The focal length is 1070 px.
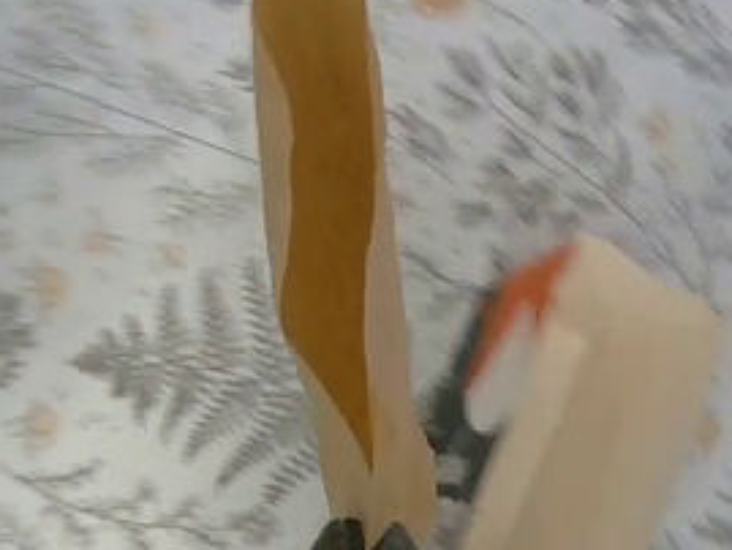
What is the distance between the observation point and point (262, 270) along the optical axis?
0.467 m

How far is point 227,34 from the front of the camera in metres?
0.481

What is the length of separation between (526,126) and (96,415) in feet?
0.754

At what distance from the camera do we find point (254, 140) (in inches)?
18.73

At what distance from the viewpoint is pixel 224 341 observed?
46.0 cm

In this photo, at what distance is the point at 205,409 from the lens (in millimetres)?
454

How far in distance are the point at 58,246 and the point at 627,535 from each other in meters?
0.263

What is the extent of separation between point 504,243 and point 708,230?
0.098 m

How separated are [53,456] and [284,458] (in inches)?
3.82

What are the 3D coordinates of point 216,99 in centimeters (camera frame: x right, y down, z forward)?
(-6.5, -7.5, 47.6)

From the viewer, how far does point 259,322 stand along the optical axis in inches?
18.24

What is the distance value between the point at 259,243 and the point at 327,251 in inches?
12.94

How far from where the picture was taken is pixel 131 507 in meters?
0.443

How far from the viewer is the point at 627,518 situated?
0.340 meters

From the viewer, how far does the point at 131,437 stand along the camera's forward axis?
44.8 centimetres

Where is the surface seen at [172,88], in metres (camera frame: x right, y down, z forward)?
(-0.083, -0.079, 0.474)

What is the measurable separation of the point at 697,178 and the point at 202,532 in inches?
10.93

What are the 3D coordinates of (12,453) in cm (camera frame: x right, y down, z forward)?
(-14.8, 7.4, 44.0)
